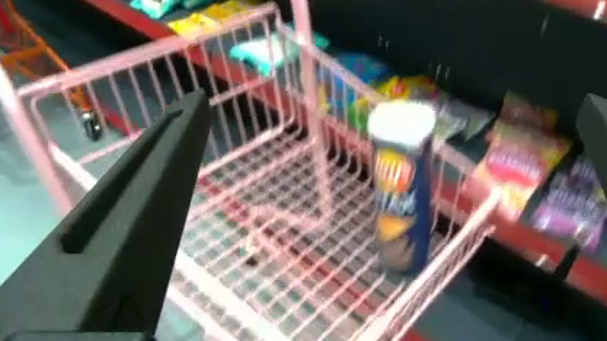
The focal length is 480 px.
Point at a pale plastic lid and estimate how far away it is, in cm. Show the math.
Location: (402, 120)
Edge pixels: (367, 124), (434, 124)
Apparent size = 434 - 367 = 67 px
Actual size ~ 6.6 cm
Depth = focal length * actual size / apparent size = 480 * 6.6 / 67 = 47.3 cm
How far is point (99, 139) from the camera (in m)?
1.467
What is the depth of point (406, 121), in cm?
47.3
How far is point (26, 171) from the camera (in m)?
1.371
